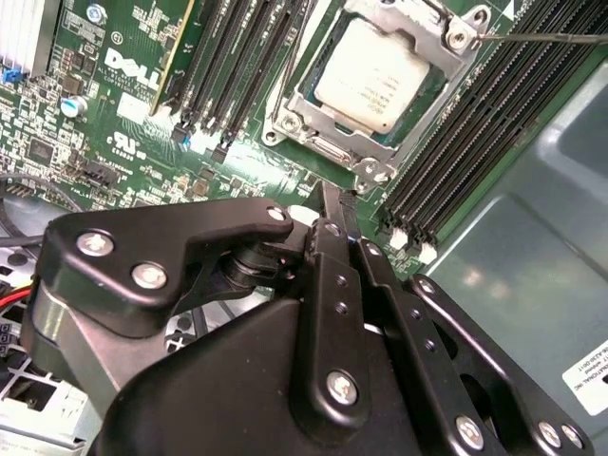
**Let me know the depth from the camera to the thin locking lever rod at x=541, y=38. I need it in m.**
I'd say 0.134 m.

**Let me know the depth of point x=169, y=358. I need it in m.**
I'd say 0.062 m.

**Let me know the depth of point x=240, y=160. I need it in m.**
I'd say 0.199 m.

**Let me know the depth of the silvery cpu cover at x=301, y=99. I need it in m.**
I'd say 0.176 m.

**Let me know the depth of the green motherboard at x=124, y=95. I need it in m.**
I'd say 0.182 m.

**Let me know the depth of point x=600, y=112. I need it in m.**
I'd say 0.171 m.

